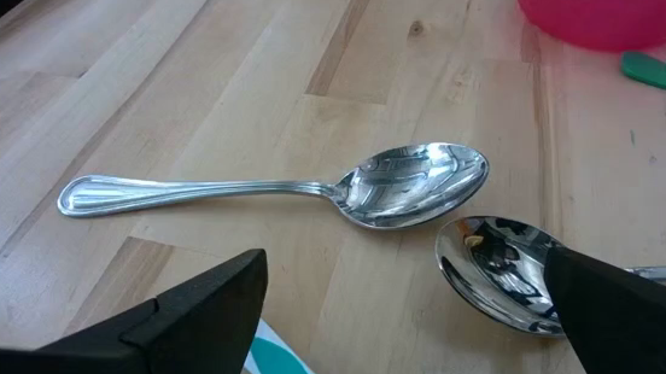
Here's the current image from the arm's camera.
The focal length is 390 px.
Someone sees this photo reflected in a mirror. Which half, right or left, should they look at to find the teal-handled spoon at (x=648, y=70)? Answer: left
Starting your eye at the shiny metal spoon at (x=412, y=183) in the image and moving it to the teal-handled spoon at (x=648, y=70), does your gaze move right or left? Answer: right
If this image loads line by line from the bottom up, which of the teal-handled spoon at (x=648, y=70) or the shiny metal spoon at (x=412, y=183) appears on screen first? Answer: the shiny metal spoon
